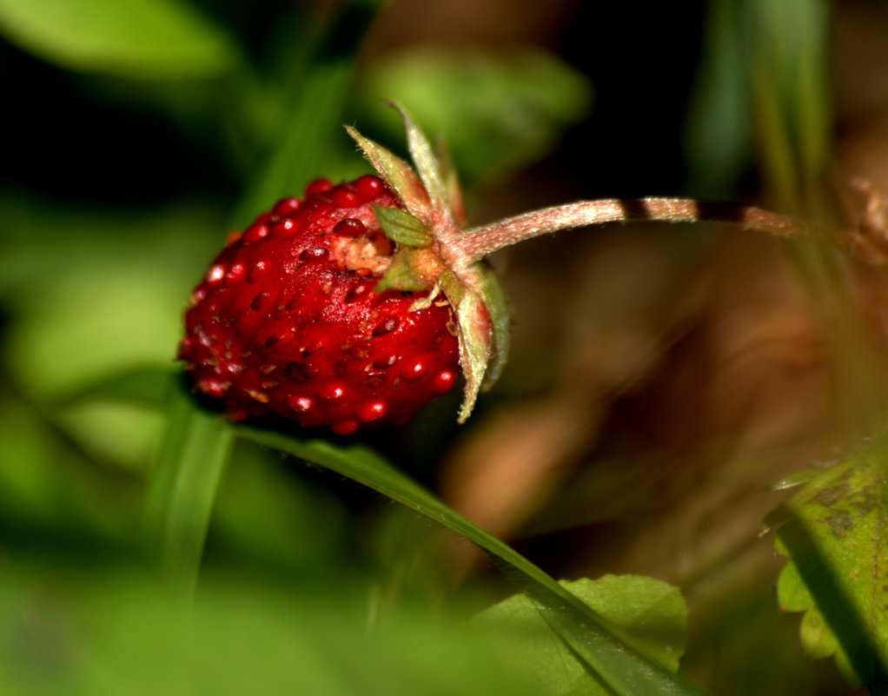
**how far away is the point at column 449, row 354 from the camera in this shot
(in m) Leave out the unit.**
0.062

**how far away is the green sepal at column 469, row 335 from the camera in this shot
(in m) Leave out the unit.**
0.061

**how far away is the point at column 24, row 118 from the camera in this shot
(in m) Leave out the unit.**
0.098

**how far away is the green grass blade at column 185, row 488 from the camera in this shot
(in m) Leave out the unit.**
0.065

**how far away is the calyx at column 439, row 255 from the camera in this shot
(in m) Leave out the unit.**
0.062

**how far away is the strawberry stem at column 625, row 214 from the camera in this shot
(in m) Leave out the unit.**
0.063

